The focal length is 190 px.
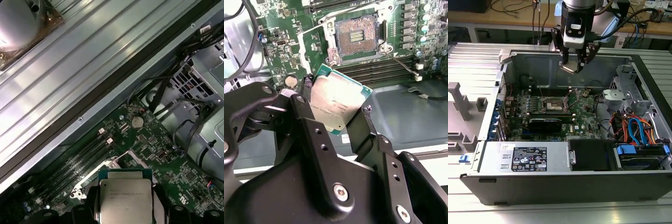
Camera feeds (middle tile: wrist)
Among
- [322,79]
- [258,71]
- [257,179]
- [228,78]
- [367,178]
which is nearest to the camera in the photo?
[257,179]

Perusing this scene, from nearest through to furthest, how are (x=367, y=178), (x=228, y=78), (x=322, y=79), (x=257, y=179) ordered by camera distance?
(x=257, y=179) → (x=367, y=178) → (x=322, y=79) → (x=228, y=78)

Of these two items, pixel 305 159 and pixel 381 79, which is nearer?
pixel 305 159

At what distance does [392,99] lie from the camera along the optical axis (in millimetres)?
299

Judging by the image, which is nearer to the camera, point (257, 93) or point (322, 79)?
point (257, 93)

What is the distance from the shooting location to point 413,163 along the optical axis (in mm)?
114

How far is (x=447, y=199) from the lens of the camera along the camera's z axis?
0.096 meters

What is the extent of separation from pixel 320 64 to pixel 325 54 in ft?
0.061

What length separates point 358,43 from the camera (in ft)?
0.897

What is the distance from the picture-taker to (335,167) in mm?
73

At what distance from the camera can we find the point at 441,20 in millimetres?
266

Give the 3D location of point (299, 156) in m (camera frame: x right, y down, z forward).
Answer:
(-0.015, 0.019, 0.078)

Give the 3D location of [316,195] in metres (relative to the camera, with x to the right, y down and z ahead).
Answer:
(-0.007, 0.029, 0.064)

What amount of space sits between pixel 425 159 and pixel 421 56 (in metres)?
0.166

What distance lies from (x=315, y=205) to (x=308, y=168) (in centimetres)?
1.5

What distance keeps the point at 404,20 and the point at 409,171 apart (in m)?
0.223

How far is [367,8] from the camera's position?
24.9 centimetres

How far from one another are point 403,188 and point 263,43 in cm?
26.6

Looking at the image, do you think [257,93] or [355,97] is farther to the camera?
[355,97]

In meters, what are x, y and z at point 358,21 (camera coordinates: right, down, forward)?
(0.031, -0.125, 0.255)

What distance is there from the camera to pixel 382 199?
0.254ft

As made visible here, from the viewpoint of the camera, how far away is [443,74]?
0.315 m

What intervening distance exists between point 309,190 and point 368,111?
0.103 metres
